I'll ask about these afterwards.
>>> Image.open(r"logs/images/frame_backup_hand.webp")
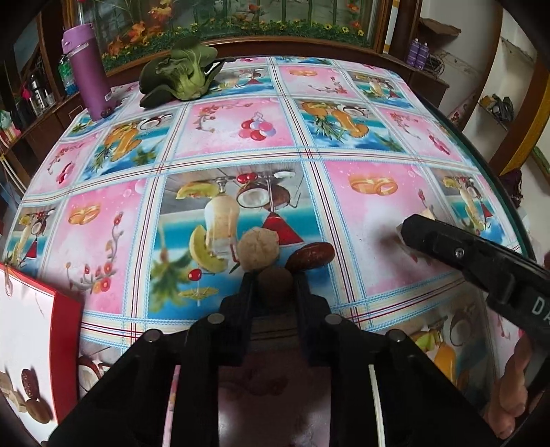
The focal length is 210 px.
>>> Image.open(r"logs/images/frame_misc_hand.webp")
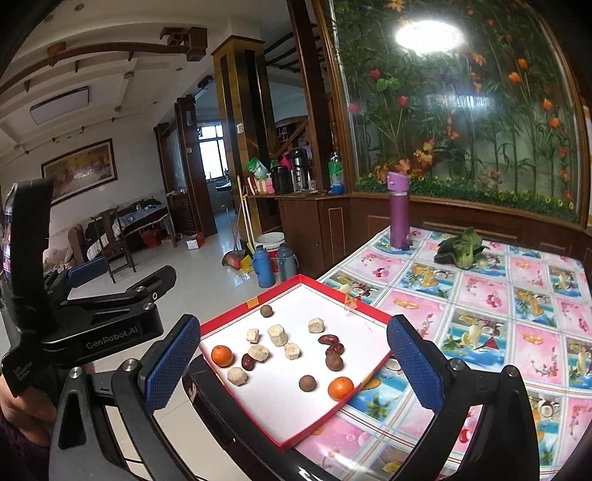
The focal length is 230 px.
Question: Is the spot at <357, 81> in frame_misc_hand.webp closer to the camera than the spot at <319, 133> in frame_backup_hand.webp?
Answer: No

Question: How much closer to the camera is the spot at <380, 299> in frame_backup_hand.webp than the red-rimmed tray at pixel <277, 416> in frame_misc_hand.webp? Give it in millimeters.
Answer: 99 mm

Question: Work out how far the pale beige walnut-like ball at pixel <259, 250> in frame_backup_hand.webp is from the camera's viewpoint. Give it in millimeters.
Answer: About 118 mm

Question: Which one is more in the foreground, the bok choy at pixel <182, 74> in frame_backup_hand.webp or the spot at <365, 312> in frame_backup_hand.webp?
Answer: The spot at <365, 312> in frame_backup_hand.webp

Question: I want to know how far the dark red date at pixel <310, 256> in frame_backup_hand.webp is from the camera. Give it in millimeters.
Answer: About 113 mm

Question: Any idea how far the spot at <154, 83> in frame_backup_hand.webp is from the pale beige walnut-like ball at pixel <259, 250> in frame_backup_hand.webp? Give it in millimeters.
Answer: About 279 mm

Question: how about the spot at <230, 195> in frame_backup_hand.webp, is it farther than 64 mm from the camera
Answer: Yes

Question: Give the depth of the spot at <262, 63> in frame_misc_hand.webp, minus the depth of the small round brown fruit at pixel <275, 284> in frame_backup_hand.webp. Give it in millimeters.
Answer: 1679 mm

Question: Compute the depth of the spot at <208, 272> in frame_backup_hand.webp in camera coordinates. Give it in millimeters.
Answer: About 126 mm

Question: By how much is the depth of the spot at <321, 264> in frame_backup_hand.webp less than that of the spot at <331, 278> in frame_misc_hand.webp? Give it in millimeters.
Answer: 384 mm

